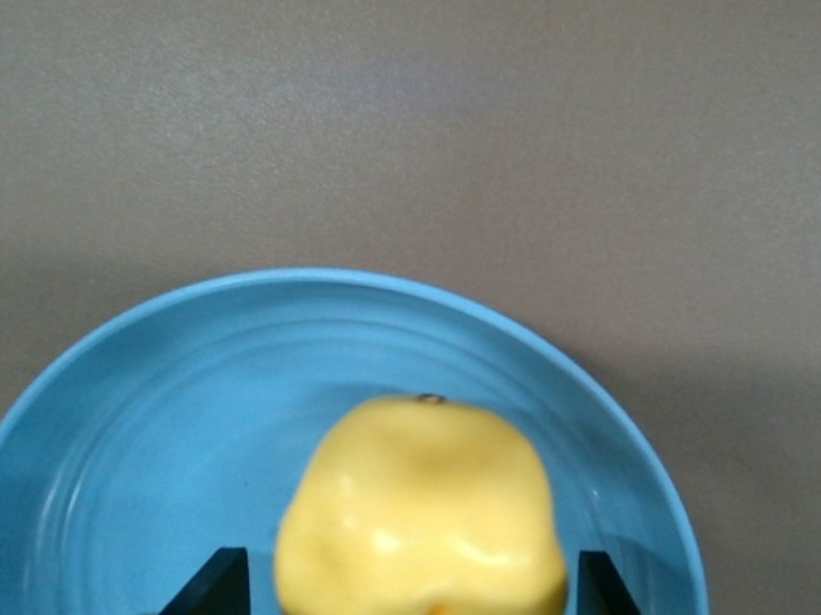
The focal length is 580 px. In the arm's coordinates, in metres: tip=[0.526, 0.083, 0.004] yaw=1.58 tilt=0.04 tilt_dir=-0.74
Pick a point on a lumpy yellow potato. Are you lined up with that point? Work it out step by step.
Lumpy yellow potato: at (422, 555)
Where the gripper would land: (418, 566)
Offset right in the image ≈ 0.003 m
Offset up in the image ≈ 0.019 m
Image right, in the arm's axes = (cos(yaw), sin(yaw)) = (cos(1.58), sin(1.58)) = (-0.009, 1.000)
Image up, in the arm's axes = (-sin(yaw), cos(yaw)) = (-1.000, -0.009)
Move = offset right × image right + offset up × image up = 0.003 × (-0.009, 1.000) + 0.019 × (-1.000, -0.009) = (-0.019, 0.003) m
Goal = tip + move = (0.526, 0.083) + (-0.019, 0.003) = (0.507, 0.086) m
Distance to move = √((-0.019)² + 0.003²) = 0.019 m
Lined up (within 0.02 m)? 0.019 < 0.02, so yes
